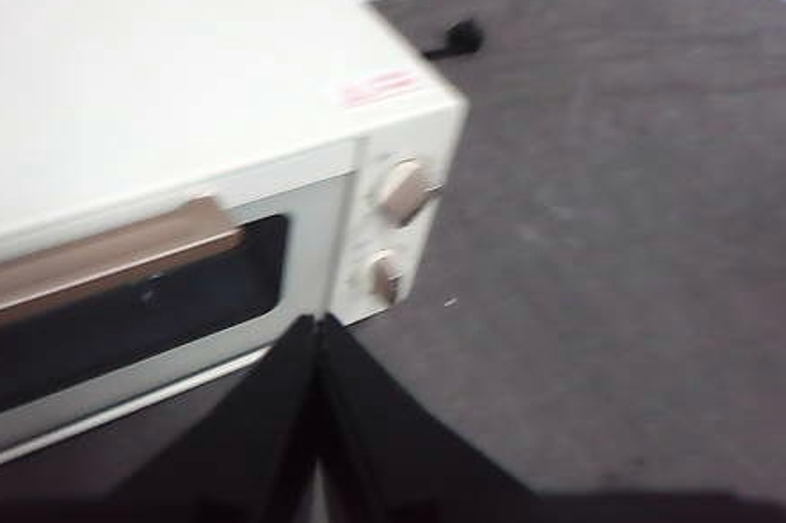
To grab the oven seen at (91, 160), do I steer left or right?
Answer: left
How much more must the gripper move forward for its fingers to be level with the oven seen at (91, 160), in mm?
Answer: ~232 mm
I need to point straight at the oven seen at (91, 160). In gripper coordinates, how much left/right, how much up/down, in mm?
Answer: left: 100 mm and down: 46 mm
